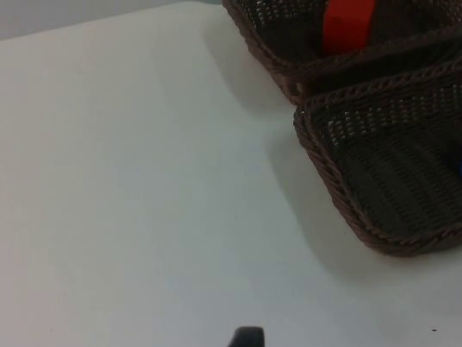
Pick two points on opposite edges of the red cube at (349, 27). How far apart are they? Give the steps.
Real span ≈ 5.1 cm
Edge pixels: (323, 27), (370, 27)
Apparent span = 370 - 323 = 47 px
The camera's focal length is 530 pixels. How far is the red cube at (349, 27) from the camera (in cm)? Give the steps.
Distance from the camera = focal length · real span / apparent span = 530 · 5.1 / 47 = 57.5 cm
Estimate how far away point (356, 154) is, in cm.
52.6
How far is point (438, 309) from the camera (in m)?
0.43
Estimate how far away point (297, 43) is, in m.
0.64
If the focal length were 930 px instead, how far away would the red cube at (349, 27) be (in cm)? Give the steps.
Distance from the camera = focal length · real span / apparent span = 930 · 5.1 / 47 = 100.9 cm
